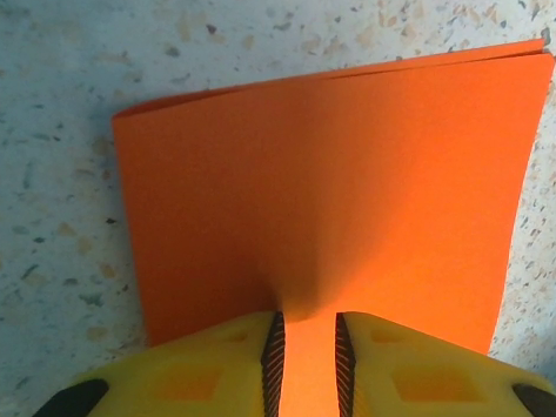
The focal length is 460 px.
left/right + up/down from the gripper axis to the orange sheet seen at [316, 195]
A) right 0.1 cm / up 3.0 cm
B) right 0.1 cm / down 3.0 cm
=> A
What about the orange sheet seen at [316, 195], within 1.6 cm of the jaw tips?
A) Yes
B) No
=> B
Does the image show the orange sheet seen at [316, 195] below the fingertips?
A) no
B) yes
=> A
